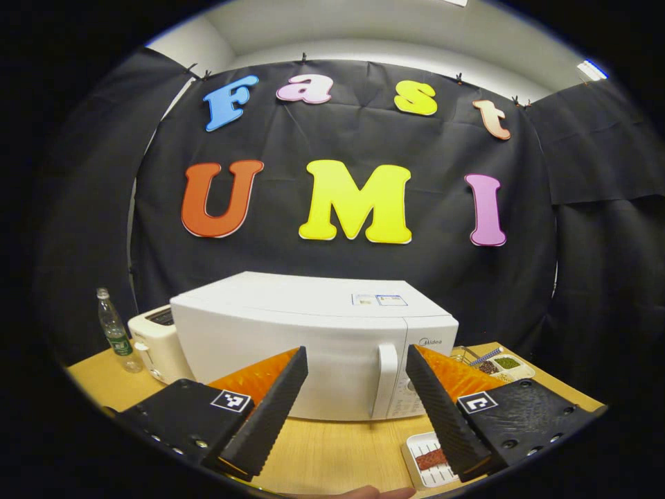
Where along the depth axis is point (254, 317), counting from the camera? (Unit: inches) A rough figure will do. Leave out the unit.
9
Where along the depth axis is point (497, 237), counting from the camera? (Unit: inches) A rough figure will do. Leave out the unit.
23
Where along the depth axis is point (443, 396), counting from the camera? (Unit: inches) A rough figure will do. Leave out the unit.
3
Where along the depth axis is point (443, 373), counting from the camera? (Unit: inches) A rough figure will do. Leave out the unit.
4
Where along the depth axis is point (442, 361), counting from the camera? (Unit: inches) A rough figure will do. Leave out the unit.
4
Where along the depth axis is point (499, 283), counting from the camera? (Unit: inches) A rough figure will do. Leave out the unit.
24
